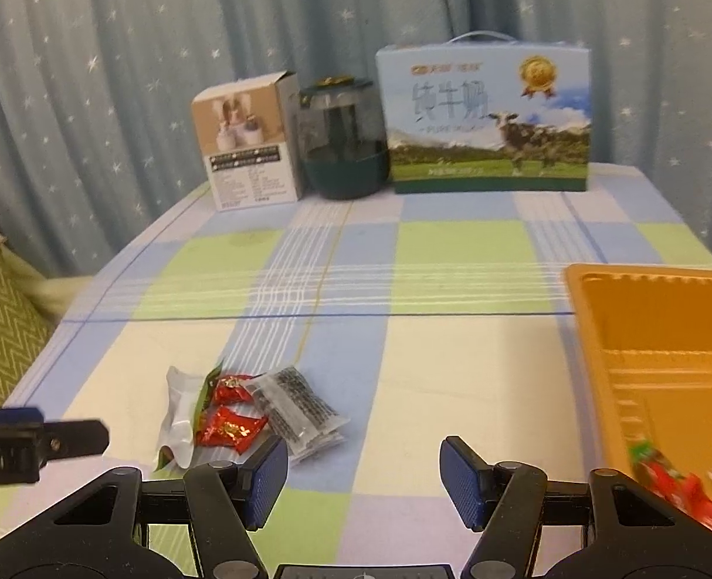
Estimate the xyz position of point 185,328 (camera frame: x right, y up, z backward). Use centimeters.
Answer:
(-17.6, -3.7, -42.8)

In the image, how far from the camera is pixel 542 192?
56.2cm

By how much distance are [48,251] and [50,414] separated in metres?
1.045

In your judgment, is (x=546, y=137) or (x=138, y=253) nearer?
(x=546, y=137)

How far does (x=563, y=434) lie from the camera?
26.1 centimetres

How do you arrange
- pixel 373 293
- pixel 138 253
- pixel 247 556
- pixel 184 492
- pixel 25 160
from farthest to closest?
pixel 25 160, pixel 138 253, pixel 373 293, pixel 184 492, pixel 247 556

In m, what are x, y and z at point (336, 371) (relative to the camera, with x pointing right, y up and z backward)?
(-0.016, -0.065, -0.347)

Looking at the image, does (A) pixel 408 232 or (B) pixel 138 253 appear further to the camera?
(B) pixel 138 253

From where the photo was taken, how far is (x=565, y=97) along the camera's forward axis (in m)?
0.486

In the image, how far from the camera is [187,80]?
0.774m

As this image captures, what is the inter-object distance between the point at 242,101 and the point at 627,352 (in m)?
0.554

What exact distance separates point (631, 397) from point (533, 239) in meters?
0.233

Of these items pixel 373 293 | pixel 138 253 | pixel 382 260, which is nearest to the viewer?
pixel 373 293

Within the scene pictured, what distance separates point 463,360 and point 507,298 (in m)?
0.090

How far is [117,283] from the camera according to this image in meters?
0.535

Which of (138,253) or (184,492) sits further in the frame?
(138,253)

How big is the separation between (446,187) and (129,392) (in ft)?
1.528

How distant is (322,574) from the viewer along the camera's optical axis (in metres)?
0.053

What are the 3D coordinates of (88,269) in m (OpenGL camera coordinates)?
(-0.782, 0.080, -1.123)

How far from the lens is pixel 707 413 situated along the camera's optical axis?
0.240m

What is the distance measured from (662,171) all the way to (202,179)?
95.2cm

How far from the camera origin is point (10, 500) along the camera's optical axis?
26.6cm

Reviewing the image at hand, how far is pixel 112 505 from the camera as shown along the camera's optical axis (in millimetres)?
71
